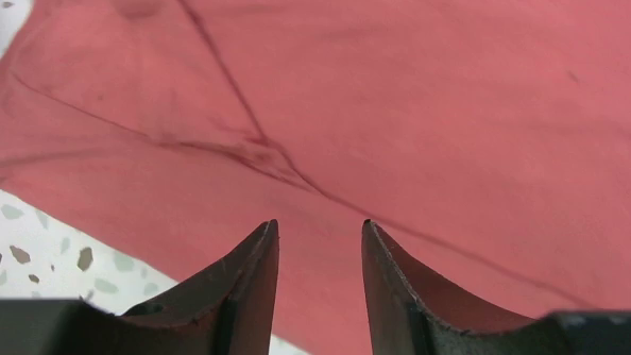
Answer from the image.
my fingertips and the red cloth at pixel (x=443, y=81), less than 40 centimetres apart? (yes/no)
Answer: Yes
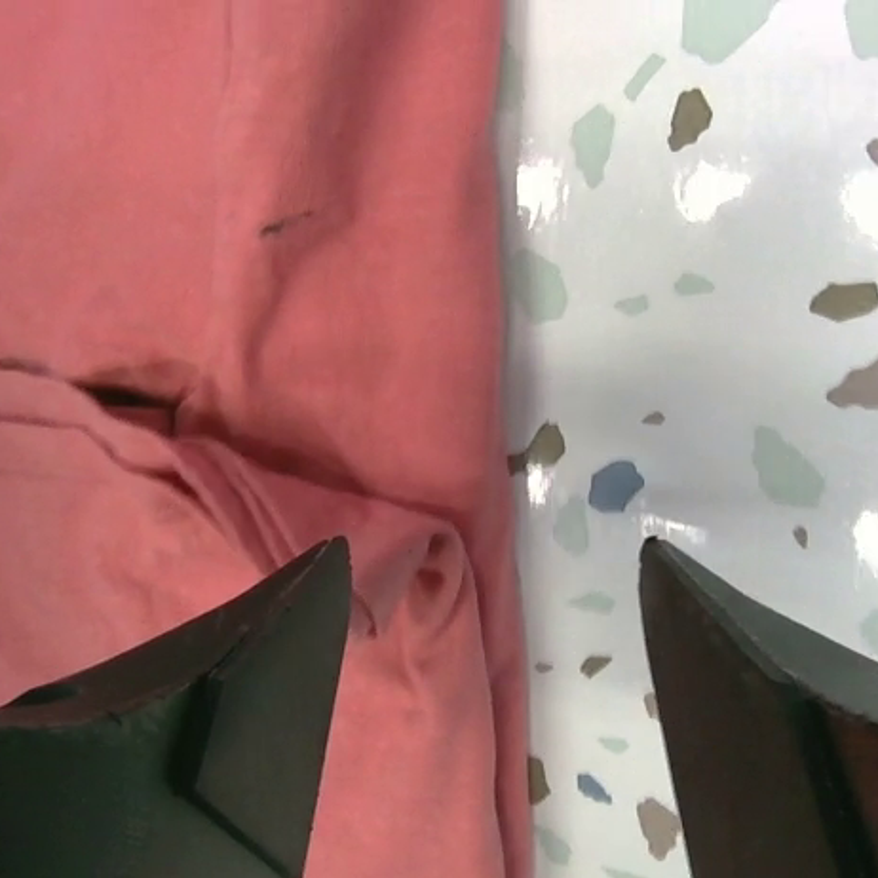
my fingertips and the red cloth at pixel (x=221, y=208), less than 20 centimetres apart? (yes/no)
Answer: Yes
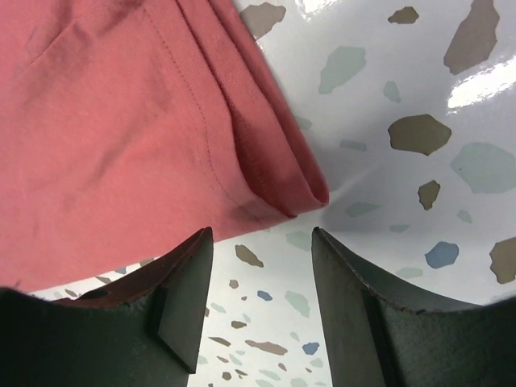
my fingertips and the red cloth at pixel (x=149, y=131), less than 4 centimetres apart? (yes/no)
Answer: No
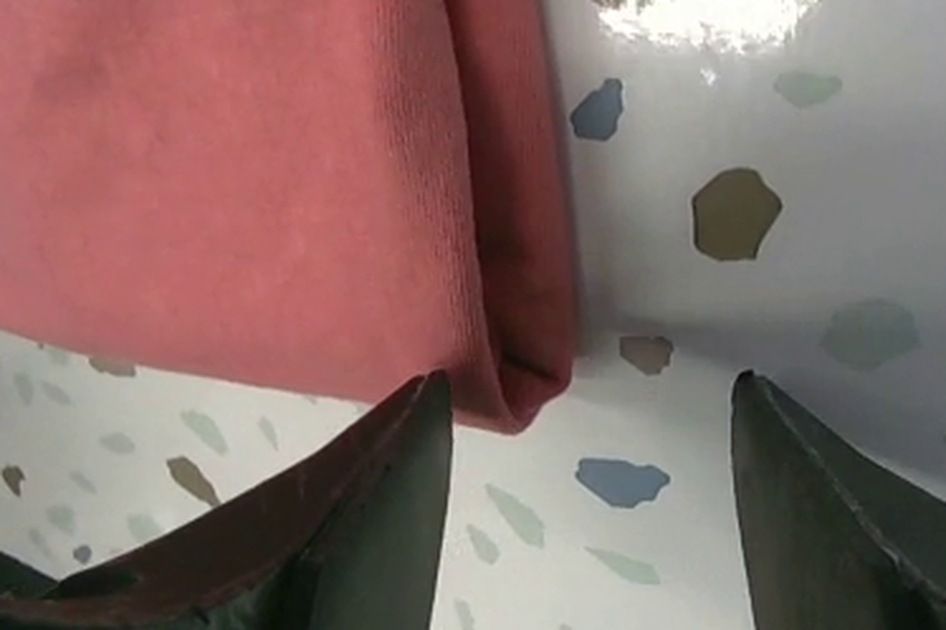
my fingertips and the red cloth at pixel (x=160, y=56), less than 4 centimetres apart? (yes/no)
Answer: No
